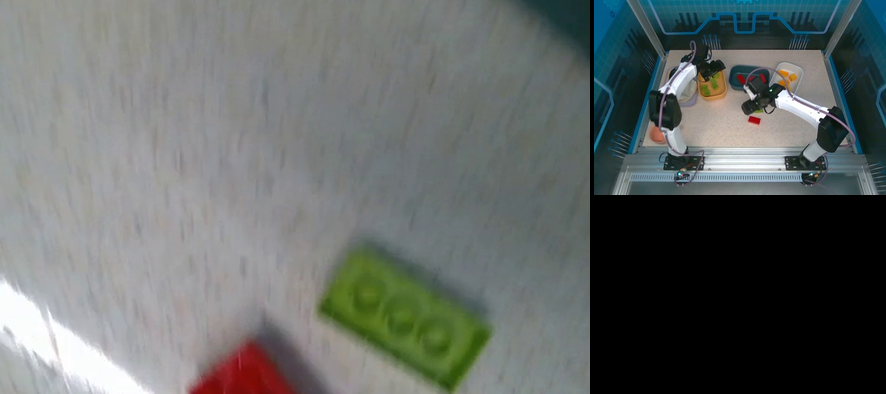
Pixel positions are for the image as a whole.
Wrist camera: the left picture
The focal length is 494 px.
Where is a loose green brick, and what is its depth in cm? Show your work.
Position in the image: (406, 319)
Opposite edges: (335, 272), (474, 360)
Size in pixels = sqrt((474 - 335)^2 + (360 - 272)^2) = 165 px
Real size: about 6.4 cm
Distance from the camera = focal length * real size / size in pixels = 494 * 6.4 / 165 = 19.2 cm
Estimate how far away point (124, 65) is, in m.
0.216
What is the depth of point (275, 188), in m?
0.211
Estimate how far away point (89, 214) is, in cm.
22.1
